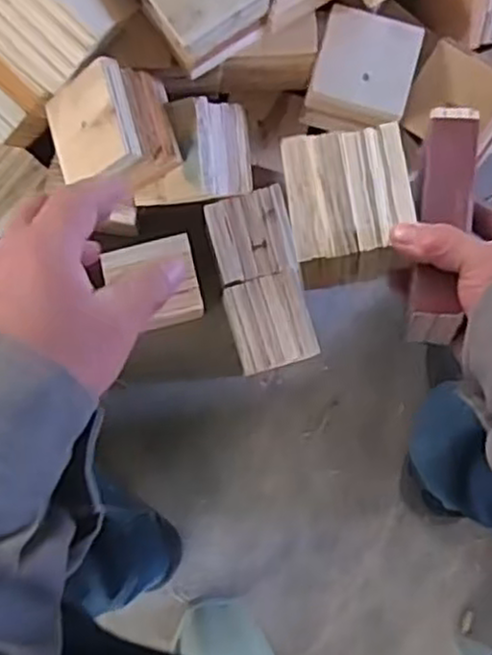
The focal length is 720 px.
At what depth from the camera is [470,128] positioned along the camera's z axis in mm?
499

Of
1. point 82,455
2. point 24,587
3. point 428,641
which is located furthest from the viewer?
point 428,641

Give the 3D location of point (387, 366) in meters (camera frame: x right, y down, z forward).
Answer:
(0.162, 0.046, 0.840)

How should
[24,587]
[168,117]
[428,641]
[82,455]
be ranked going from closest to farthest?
[24,587]
[82,455]
[168,117]
[428,641]

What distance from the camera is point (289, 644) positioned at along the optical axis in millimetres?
787

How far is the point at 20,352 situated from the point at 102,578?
35.3cm

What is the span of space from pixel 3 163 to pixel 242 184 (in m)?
0.256

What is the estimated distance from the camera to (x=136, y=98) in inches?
26.37

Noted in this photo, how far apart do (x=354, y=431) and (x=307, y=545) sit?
0.139 m

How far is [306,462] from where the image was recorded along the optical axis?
82.1 cm

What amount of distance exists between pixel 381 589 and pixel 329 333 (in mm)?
297

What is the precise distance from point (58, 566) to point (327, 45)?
575mm

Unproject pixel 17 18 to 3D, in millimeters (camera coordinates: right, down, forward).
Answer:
(-205, -275, 641)

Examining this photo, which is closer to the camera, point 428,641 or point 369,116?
point 369,116

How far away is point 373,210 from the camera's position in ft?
1.588

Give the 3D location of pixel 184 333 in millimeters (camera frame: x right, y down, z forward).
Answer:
(-71, 8, 805)

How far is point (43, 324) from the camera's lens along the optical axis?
0.325 metres

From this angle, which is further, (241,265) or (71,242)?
(241,265)

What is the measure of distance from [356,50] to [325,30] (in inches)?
1.48

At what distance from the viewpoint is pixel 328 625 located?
804 mm

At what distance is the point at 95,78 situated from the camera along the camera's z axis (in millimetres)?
652

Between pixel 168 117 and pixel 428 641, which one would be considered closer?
pixel 168 117

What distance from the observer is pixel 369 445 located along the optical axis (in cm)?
82.7
